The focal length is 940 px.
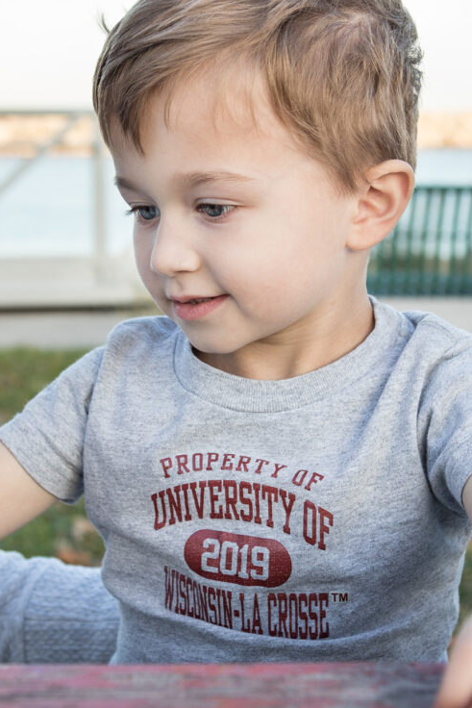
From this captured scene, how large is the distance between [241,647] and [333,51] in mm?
838

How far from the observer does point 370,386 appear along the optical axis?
1.35 m

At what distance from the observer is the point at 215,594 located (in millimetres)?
1333

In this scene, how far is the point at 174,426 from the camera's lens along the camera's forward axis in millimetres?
1395

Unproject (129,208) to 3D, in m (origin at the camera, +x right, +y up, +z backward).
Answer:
(-0.15, 0.21, -1.34)

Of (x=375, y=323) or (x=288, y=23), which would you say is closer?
(x=288, y=23)

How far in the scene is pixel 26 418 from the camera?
1.43 metres

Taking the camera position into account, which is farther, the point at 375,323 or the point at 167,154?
the point at 375,323

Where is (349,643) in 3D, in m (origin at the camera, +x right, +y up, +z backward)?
(0.16, -0.40, -1.30)

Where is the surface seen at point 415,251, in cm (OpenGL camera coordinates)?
(99, 56, -513)

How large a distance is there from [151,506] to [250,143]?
0.55 metres

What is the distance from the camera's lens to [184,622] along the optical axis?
4.51ft

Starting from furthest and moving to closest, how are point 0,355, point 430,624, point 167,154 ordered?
point 0,355, point 430,624, point 167,154

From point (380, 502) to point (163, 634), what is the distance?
398mm

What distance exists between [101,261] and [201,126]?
5.56 metres

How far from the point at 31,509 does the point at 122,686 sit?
2.92ft

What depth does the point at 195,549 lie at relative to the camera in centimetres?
134

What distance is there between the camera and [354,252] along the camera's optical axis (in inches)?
54.0

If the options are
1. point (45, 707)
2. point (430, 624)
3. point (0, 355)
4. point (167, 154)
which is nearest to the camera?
point (45, 707)

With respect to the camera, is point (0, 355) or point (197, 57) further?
point (0, 355)

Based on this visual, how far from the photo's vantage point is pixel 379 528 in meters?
1.28

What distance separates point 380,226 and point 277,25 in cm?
33

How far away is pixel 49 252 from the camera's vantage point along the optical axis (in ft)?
22.1
